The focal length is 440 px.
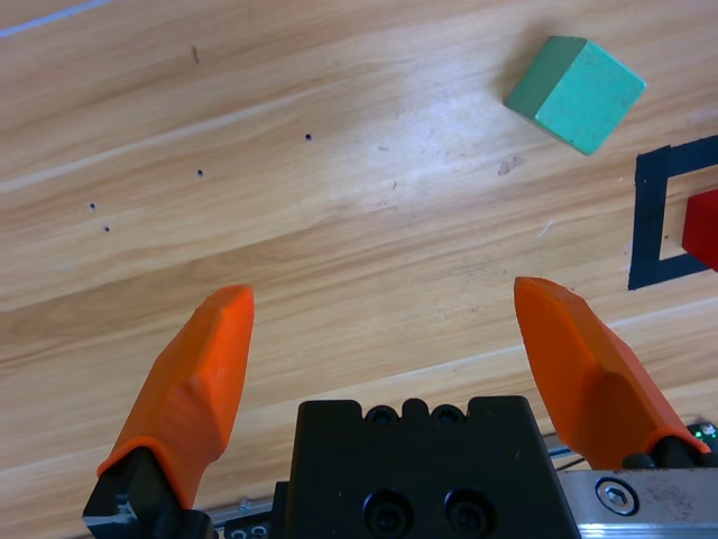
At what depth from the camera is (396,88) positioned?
24.0cm

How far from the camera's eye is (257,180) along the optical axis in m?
0.262

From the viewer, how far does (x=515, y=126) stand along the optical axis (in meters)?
0.254

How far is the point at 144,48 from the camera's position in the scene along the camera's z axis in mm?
223

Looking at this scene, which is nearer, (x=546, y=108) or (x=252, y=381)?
(x=546, y=108)

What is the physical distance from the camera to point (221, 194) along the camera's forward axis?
10.42 inches

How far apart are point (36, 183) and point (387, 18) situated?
21.9 cm

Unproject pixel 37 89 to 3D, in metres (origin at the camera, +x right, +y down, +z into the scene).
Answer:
(-0.168, -0.097, 0.229)

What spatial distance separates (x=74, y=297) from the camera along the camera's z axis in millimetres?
295

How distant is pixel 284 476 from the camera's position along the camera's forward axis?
0.405 metres

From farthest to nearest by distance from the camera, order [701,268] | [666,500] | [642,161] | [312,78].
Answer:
[701,268] → [642,161] → [312,78] → [666,500]

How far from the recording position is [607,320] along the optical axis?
0.332 metres

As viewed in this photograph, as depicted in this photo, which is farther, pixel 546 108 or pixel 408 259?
pixel 408 259

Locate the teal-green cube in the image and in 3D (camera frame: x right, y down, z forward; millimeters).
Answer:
(574, 92), at (103, -85, 207)

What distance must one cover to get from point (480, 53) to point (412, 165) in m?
0.069

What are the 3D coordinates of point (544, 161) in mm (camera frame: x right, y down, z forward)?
(113, -68, 266)

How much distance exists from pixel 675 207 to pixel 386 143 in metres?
0.197

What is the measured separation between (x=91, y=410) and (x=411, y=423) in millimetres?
366
